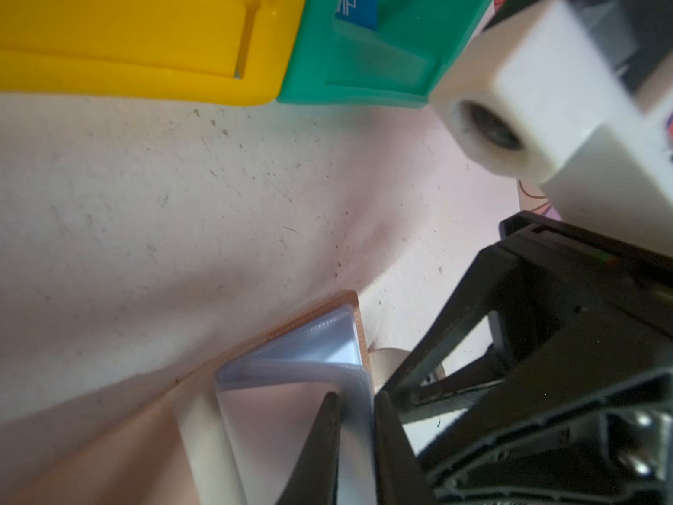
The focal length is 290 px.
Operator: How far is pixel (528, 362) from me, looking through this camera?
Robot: approximately 9 cm
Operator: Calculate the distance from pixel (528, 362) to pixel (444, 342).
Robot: approximately 4 cm
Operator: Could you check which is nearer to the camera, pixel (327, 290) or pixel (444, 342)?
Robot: pixel (444, 342)
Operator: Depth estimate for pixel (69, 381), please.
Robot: approximately 9 cm
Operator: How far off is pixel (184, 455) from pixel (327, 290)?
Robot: approximately 8 cm
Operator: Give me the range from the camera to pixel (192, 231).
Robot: approximately 11 cm
